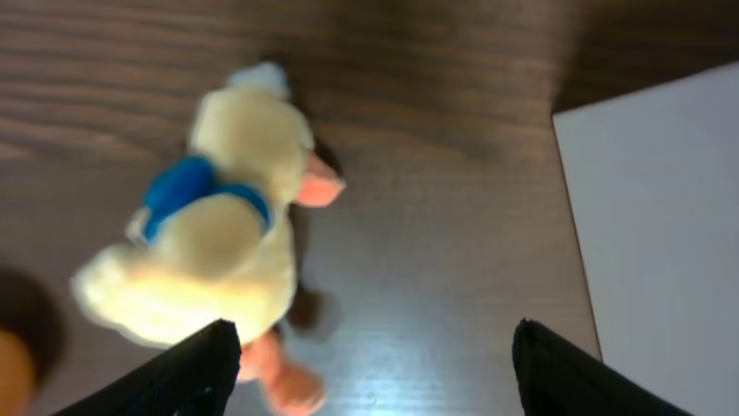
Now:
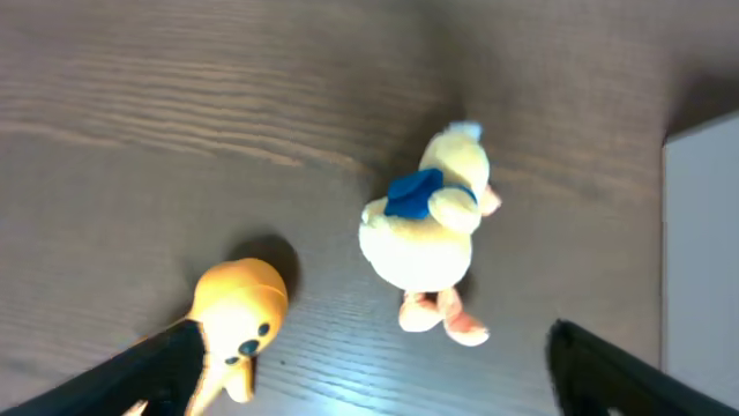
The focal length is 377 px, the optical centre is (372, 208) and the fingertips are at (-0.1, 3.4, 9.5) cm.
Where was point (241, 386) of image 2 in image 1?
out of view
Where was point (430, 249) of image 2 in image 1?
[195, 302]
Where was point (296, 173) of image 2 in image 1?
[28, 170]
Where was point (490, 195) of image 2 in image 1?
[318, 180]
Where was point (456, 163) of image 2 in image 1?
[235, 143]
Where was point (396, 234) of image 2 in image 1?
[135, 284]
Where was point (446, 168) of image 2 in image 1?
[218, 154]
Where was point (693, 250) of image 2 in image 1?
[605, 230]
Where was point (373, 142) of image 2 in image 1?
[142, 106]
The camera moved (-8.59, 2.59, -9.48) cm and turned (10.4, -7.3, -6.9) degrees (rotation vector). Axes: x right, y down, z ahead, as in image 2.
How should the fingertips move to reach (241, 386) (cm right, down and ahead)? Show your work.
Same point in image 1: out of view, so can't triangulate
Depth by eye: about 27.3 cm
Right of the camera = (x - centre x) * depth / focal length = (241 - 372) * 27.3 / 377 = -9.5 cm
Down from the camera = (y - centre y) * depth / focal length = (386 - 208) * 27.3 / 377 = 12.9 cm
From the fingertips = (right, down, depth) - fingertips = (-9.5, 12.9, 27.3) - (-0.1, 3.4, 9.5) = (-9.4, 9.5, 17.8) cm
Would the fingertips close on that exact spot? no
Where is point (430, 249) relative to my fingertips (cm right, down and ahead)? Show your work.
Same point in image 1: (195, 302)
Lens distortion: small
Without the rotation = (195, 302) rotated by (-10.4, 7.3, 6.9) degrees = (228, 352)
Parallax in x = 228 - 430 = -202 px
Pixels from centre = 228 - 372 = -144 px
Depth = (focal length * move right - pixels from centre * move ahead) / parallax = (377 * (-8.59) - (-144) * (-9.48)) / (-202) = (-3238.43 - 1365.12) / (-202) = -4603.55 / (-202) = 22.8 cm
Right of the camera = (x - centre x) * depth / focal length = (430 - 372) * 22.8 / 377 = 3.5 cm
Down from the camera = (y - centre y) * depth / focal length = (249 - 208) * 22.8 / 377 = 2.5 cm
From the fingertips = (right, down, depth) - fingertips = (3.5, 2.5, 22.8) - (-0.1, 3.4, 9.5) = (3.6, -0.9, 13.3) cm
Would the fingertips close on that exact spot? no
